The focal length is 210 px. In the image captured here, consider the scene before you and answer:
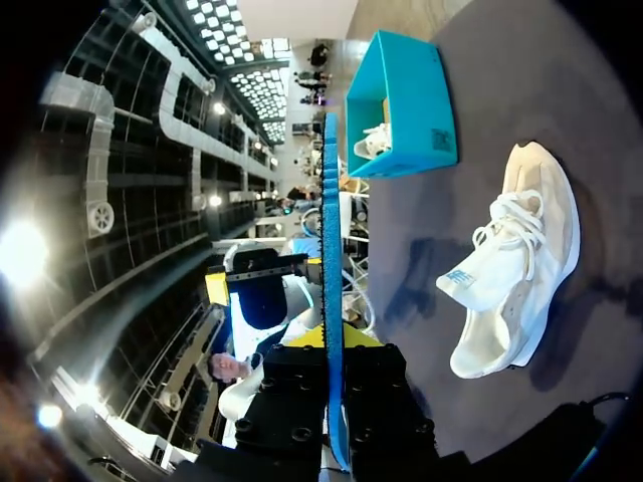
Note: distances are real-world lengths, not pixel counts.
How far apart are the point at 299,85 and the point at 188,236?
19.846ft

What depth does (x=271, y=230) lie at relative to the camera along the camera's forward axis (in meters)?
7.21

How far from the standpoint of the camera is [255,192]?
727.6 centimetres

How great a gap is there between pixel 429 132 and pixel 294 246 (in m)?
3.19

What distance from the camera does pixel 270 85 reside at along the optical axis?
5.60m

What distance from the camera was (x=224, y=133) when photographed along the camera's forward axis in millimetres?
6112

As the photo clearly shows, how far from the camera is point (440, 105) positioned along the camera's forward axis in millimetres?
296

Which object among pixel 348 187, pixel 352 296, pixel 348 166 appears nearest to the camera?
pixel 348 166

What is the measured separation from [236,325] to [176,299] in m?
4.20

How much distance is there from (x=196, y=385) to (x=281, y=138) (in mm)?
8664

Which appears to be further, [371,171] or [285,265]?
[371,171]

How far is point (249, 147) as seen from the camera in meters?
6.91

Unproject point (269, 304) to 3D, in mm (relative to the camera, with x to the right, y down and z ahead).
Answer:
(-84, 74, 255)

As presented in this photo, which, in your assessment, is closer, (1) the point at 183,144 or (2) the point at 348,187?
(2) the point at 348,187

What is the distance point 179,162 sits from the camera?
436.2 cm

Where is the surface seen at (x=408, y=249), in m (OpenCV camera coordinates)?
(0.204, 0.007, 0.570)

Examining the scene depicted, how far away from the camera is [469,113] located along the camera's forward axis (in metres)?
0.26

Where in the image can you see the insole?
(333,301)
